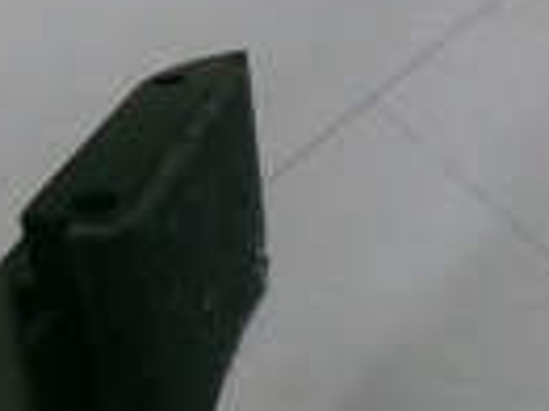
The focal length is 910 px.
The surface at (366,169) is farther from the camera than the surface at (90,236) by 8.5 centimetres.
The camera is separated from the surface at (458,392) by 14.2 centimetres.
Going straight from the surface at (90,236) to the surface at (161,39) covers 11.1 centimetres.
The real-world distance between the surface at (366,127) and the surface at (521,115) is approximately 2.9 centimetres.
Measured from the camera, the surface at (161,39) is 18.4 centimetres away.
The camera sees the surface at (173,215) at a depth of 8.6 centimetres.
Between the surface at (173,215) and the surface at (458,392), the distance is 7.4 centimetres.
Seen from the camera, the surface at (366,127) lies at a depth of 16.8 centimetres.
